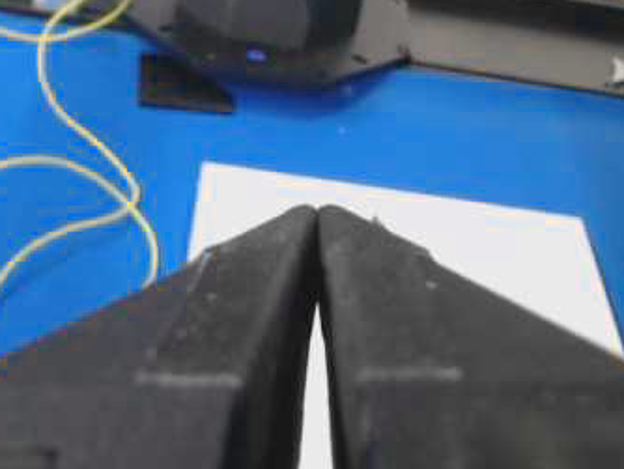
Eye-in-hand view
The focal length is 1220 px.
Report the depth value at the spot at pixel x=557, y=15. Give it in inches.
It's about 37.2 inches away.
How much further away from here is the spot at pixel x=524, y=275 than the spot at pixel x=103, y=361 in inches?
Something like 21.8 inches.
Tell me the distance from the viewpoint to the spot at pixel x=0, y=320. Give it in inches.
That's 21.6 inches.
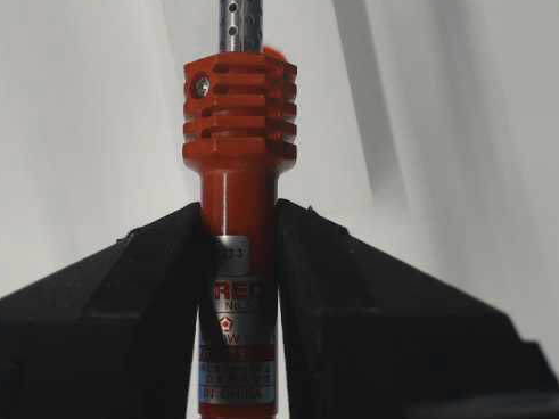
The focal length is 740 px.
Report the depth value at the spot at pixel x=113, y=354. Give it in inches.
It's about 3.0 inches away.
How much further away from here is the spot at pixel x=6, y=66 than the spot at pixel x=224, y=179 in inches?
Something like 4.1 inches.
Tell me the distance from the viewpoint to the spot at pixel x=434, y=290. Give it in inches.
That's 3.7 inches.
